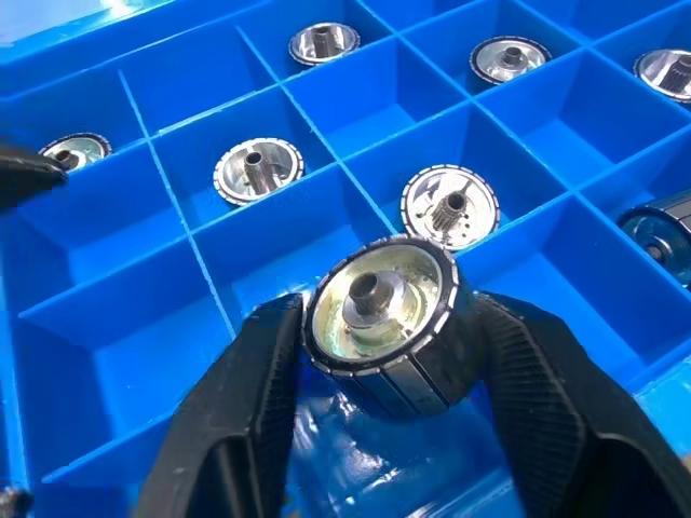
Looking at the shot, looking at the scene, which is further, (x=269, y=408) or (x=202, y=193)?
(x=202, y=193)

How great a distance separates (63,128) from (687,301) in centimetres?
22.7

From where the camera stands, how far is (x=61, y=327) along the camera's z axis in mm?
130

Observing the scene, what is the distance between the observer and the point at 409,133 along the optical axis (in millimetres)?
148

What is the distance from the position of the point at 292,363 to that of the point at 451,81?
12.7 centimetres

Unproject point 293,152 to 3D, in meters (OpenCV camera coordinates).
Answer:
(-0.017, -0.041, 0.161)

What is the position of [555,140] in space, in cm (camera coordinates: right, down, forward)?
(9.3, -5.1, 18.1)

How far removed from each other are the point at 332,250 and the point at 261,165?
4.2 centimetres

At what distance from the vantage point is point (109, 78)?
17.5 cm

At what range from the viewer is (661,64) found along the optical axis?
0.545ft

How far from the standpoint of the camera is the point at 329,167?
0.140 m

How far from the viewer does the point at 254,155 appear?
16.3 centimetres

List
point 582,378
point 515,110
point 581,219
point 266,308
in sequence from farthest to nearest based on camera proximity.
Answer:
point 515,110, point 581,219, point 266,308, point 582,378

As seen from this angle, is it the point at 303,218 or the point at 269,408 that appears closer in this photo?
the point at 269,408

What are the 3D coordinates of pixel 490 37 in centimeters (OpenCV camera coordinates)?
(7.0, -10.3, 19.4)

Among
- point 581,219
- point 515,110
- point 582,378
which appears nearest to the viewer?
point 582,378

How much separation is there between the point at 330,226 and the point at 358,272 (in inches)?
2.65

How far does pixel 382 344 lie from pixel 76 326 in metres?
0.105

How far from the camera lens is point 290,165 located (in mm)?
161

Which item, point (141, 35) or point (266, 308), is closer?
point (266, 308)

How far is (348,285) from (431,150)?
0.085 metres

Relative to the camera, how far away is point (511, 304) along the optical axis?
0.083 meters

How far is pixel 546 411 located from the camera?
6.5cm
